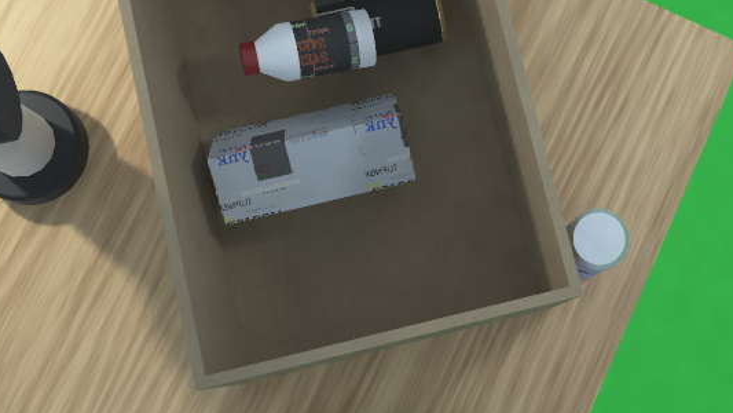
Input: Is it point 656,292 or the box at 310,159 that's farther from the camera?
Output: point 656,292
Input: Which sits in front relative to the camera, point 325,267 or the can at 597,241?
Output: the can at 597,241
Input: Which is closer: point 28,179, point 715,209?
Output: point 28,179
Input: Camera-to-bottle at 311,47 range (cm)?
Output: 95.3cm
